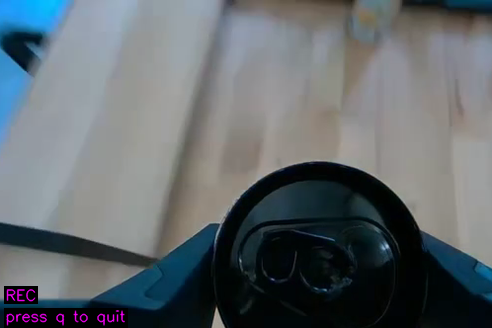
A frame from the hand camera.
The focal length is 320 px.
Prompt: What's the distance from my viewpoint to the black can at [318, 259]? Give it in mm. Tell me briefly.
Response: I'd say 81 millimetres.

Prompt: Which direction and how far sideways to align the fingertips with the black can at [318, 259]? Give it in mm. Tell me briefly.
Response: 3 millimetres to the right to line up with the black can at [318, 259].

